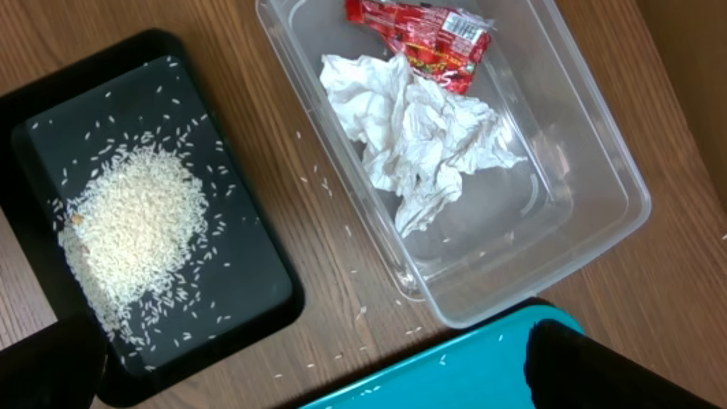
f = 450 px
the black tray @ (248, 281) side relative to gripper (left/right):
Left.
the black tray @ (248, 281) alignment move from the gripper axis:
63 mm left, 186 mm down.
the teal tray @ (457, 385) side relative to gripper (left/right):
Right.
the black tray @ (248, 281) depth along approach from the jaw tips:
251 mm.
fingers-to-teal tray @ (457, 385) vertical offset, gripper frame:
283 mm down.
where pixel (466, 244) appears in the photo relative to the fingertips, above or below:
Above.
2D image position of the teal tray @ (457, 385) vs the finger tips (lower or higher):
Lower.
